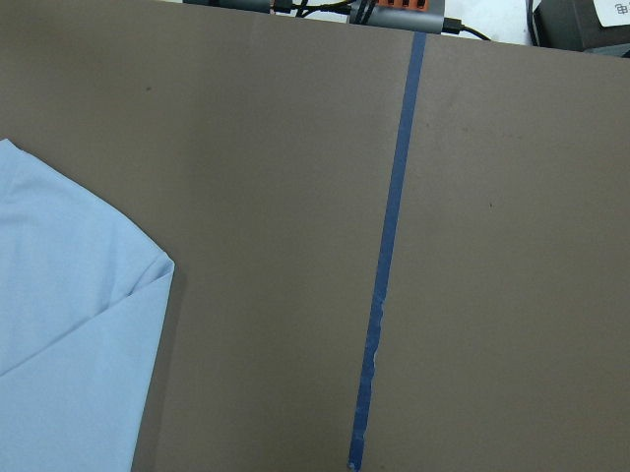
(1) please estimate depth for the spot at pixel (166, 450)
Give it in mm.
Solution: About 345 millimeters
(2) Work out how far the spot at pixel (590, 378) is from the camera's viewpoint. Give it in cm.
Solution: About 34.0 centimeters
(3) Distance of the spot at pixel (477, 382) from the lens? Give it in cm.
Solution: About 34.3 centimeters
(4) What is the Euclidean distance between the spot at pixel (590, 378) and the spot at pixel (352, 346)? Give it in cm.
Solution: About 17.9 centimeters
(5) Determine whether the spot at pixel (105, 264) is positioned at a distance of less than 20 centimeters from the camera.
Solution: Nope
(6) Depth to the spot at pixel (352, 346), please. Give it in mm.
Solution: About 349 millimeters
